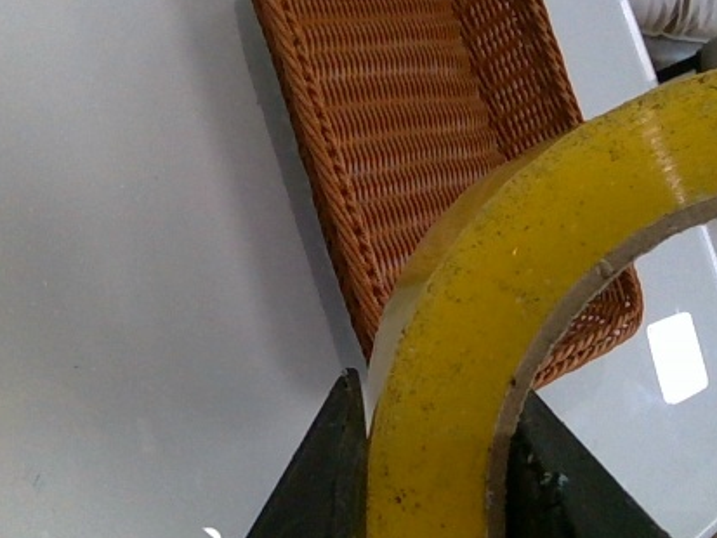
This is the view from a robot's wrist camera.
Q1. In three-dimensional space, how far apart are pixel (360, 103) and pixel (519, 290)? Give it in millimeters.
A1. around 394 mm

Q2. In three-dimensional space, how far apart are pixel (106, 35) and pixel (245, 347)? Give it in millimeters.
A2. around 193 mm

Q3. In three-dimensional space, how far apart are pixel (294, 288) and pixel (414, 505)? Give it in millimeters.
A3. around 331 mm

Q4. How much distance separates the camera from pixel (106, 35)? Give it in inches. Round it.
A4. around 15 in

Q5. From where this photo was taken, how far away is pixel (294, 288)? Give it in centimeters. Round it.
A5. around 41 cm

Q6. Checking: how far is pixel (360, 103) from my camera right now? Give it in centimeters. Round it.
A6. around 46 cm

